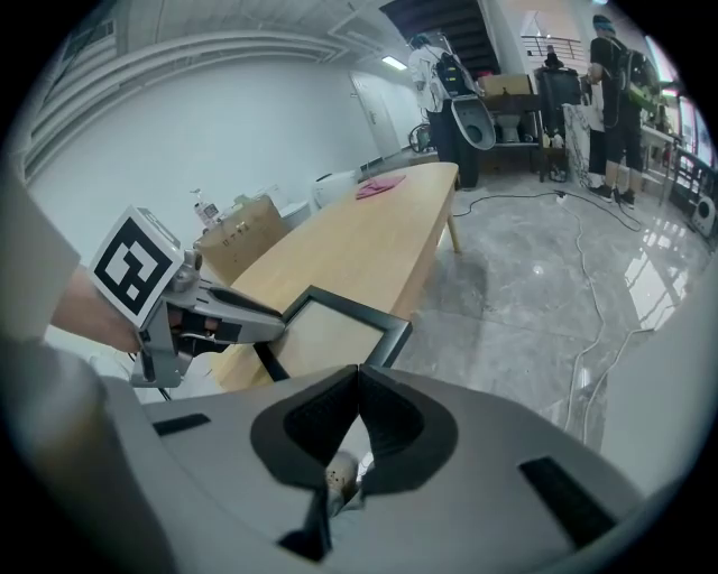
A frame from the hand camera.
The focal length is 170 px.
Q1. What's the distance from my viewpoint to point 301,265?
A1. 0.32 meters

Q2. 0.46 meters — is point 491,216 closer than that to the camera?
A2. no

Q3. Estimate depth: point 343,139.
A3. 2.28 meters

